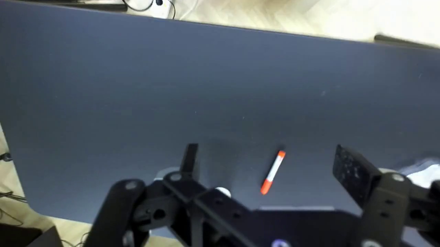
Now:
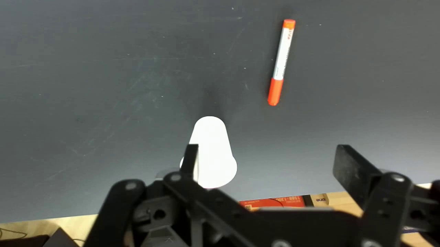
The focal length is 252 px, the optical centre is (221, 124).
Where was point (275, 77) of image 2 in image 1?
[270, 179]
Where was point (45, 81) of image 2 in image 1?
[134, 142]
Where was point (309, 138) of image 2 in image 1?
hidden
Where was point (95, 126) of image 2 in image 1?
[150, 174]
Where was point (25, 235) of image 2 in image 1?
[21, 224]
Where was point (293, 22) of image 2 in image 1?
[286, 155]
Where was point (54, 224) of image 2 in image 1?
[50, 222]
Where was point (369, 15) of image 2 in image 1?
[330, 162]
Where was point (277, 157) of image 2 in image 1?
hidden
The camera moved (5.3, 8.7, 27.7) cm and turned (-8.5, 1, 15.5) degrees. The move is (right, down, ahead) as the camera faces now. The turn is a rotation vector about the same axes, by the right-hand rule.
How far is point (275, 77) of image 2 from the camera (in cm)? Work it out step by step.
In image 1: (270, 179)
Lens distortion: small
Without the rotation = (270, 179) rotated by (8.5, -1, -15.5) degrees = (272, 127)
Parallax in y = 127 - 77 = 50 px
Pixels from centre = 127 - 124 = 3 px
Depth = (focal length * move down - pixels from centre * move ahead) / parallax = (252 * 8.7 - 3 * 27.7) / 50 = (2192.4 - 83.1) / 50 = 2109.3 / 50 = 42.2 cm
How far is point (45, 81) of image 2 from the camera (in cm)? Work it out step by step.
In image 1: (134, 142)
Lens distortion: small
Without the rotation = (134, 142) rotated by (8.5, -1, -15.5) degrees = (133, 128)
Parallax in x = 133 - 45 = 88 px
Pixels from centre = 133 - 221 = -88 px
Depth = (focal length * move right - pixels from centre * move ahead) / parallax = (252 * 5.3 - (-88) * 27.7) / 88 = (1335.6 - (-2437.6)) / 88 = 3773.2 / 88 = 42.9 cm
